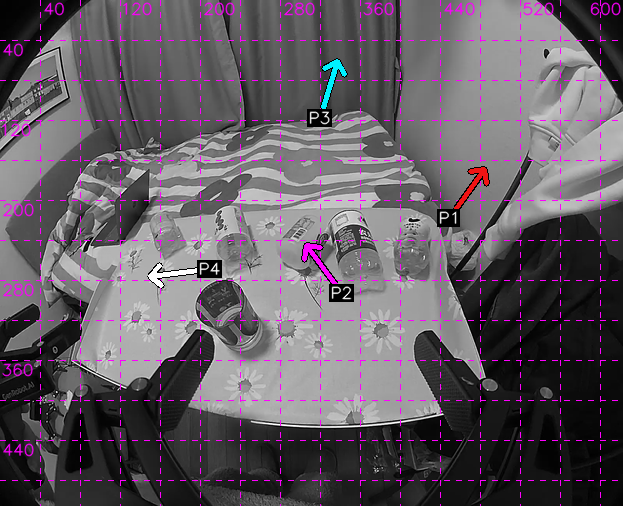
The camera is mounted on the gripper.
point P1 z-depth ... 606 millimetres
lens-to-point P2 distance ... 358 millimetres
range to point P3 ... 1094 millimetres
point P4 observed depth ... 403 millimetres
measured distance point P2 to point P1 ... 708 millimetres
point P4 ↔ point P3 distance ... 1552 millimetres
